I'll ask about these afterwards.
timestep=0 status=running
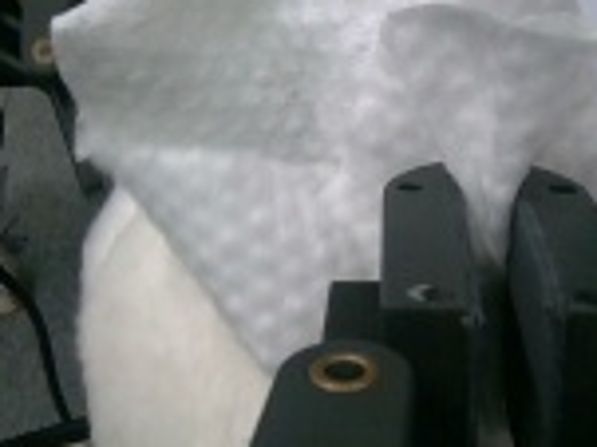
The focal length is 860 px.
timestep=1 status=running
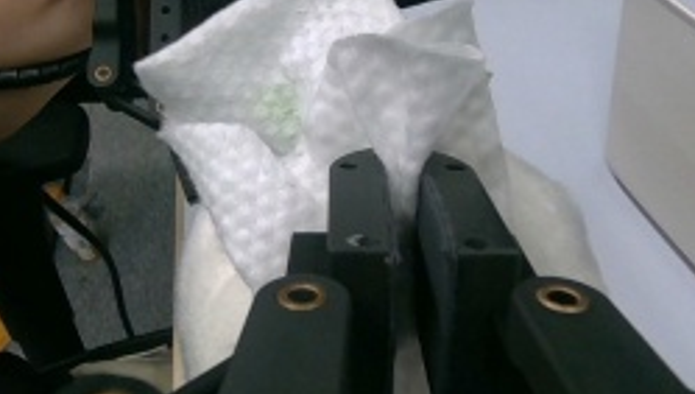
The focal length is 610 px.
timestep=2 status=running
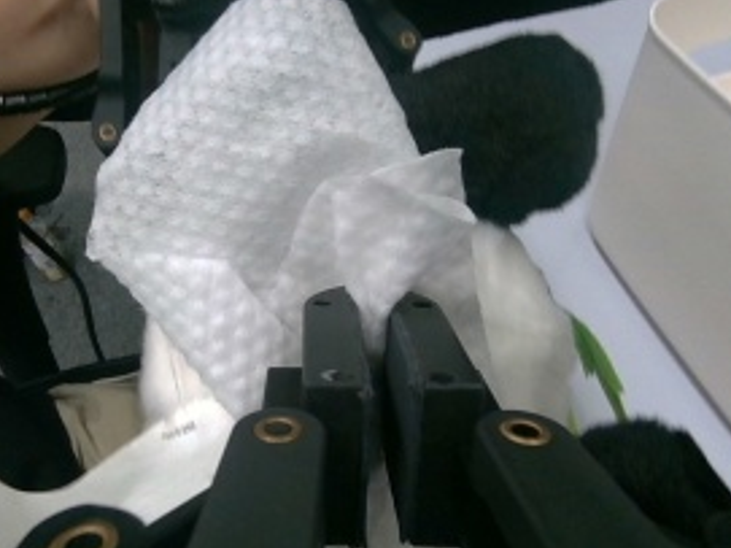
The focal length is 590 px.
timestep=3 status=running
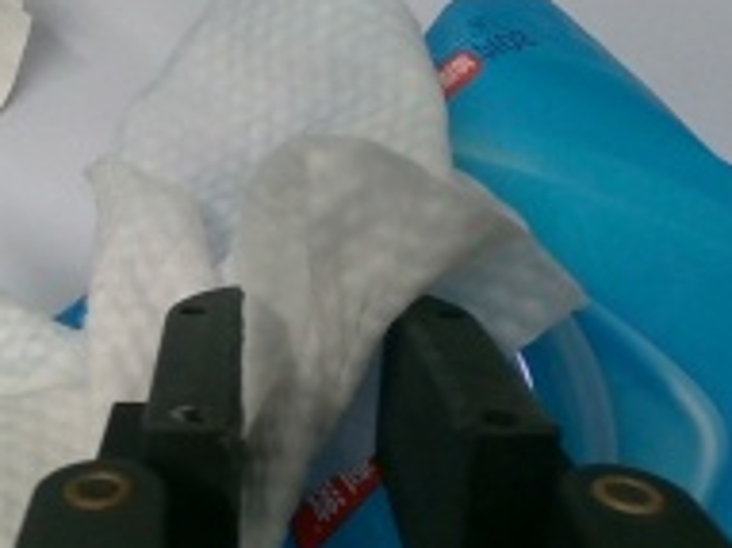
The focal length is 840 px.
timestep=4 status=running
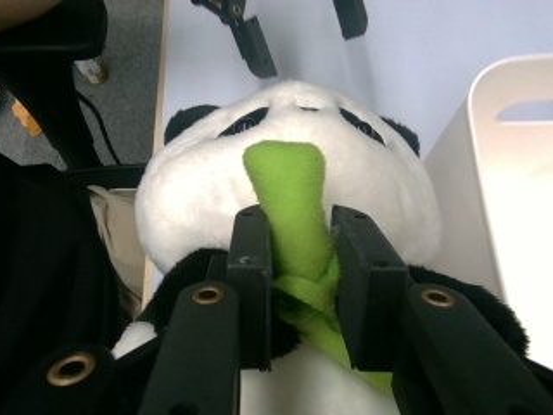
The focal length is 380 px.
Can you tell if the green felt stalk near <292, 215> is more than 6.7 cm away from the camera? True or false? true
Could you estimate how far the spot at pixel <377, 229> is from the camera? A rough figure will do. 9 cm
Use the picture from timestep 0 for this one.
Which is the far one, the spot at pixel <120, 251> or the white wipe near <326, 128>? the spot at pixel <120, 251>
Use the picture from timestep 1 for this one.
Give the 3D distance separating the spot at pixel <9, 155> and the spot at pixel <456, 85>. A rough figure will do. 44 cm
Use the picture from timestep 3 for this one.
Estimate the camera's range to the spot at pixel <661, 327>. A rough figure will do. 14 cm
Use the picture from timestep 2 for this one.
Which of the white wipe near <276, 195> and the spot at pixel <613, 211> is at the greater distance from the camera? the spot at pixel <613, 211>
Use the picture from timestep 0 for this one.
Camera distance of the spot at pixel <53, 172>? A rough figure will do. 159 cm
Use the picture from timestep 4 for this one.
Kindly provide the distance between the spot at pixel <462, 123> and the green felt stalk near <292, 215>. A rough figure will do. 18 cm
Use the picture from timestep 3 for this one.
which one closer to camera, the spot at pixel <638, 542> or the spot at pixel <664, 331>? the spot at pixel <638, 542>
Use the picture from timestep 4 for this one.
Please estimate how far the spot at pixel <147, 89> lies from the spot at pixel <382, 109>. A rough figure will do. 102 cm
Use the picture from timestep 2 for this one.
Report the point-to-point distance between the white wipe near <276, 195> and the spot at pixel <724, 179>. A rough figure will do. 24 cm
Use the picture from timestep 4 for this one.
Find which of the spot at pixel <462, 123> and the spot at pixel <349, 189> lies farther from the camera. the spot at pixel <462, 123>
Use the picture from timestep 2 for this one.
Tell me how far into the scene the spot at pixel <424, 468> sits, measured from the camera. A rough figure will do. 8 cm
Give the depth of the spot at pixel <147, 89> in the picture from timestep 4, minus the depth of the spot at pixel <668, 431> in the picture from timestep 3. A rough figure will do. 107 cm
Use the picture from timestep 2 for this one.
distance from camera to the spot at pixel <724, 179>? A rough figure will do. 27 cm
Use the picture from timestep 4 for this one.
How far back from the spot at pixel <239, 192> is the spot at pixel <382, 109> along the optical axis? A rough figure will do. 25 cm
